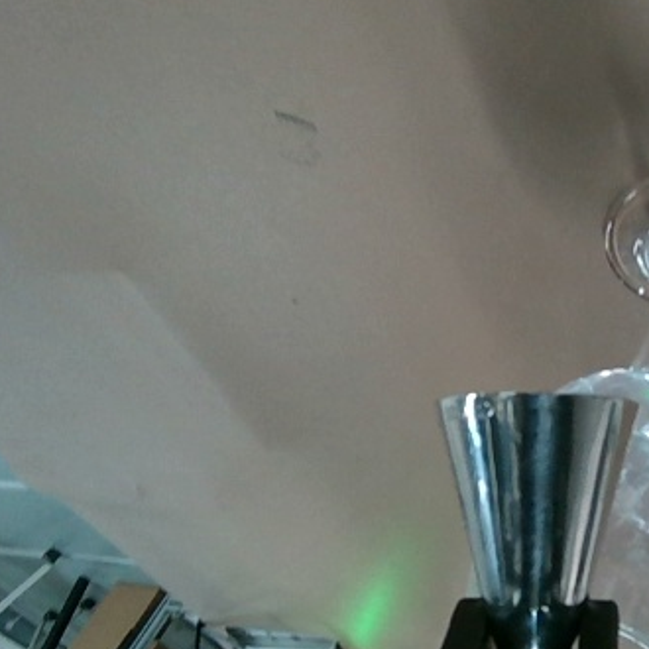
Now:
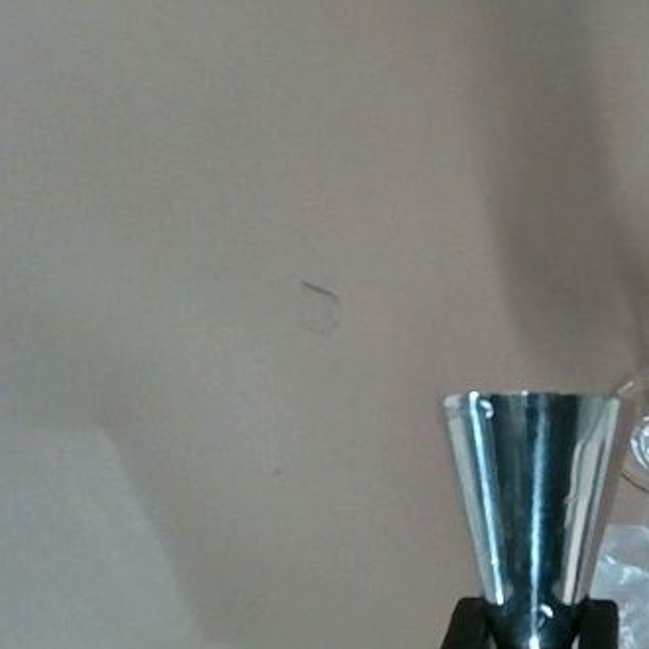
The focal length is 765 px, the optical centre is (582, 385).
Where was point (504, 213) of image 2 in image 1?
[472, 18]
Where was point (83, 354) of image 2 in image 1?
[79, 201]
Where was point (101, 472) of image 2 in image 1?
[132, 311]
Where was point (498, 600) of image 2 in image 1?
moved
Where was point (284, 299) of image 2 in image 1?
[260, 131]
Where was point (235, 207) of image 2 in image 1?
[183, 34]
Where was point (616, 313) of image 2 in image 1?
[608, 123]
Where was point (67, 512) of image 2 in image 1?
[113, 347]
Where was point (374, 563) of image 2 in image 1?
[403, 378]
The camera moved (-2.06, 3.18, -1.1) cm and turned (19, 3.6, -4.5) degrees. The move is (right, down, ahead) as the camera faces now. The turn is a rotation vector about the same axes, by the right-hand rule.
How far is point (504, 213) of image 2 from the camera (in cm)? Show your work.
Match in image 1: (472, 18)
Lens distortion: small
With the camera's turn undone = (472, 18) rotated by (-19, -3.6, 4.5) degrees = (452, 286)
Shift in y = 286 − 213 = 73 px
Pixels from centre = 286 − 385 = -99 px
Depth = (focal length × move down − pixels from centre × move ahead) / shift = (765 × 3.18 − (-99) × (-1.1)) / 73 = (2432.7 − 108.9) / 73 = 2323.8 / 73 = 31.8 cm
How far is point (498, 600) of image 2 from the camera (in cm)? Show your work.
Match in image 1: it moved, so can't triangulate
Estimated depth ≈ 14.4 cm
